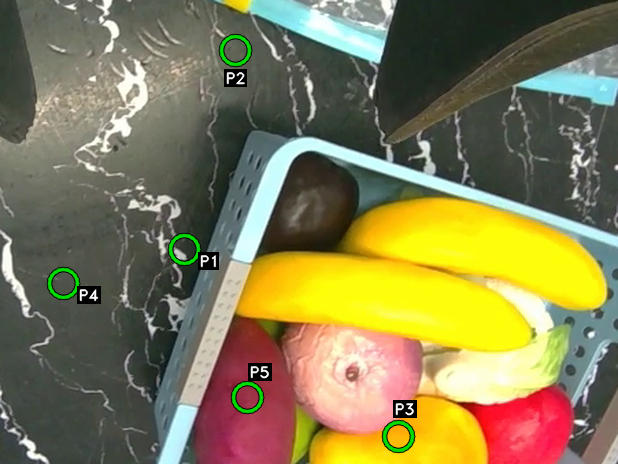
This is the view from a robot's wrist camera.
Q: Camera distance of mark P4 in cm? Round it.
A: Approx. 33 centimetres
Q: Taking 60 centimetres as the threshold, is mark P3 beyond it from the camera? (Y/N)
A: N
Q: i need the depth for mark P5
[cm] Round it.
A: Approx. 29 centimetres
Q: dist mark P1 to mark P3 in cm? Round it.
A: Approx. 16 centimetres
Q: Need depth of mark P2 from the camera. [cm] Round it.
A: Approx. 33 centimetres
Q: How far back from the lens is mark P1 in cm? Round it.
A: Approx. 36 centimetres
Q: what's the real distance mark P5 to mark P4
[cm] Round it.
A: Approx. 13 centimetres
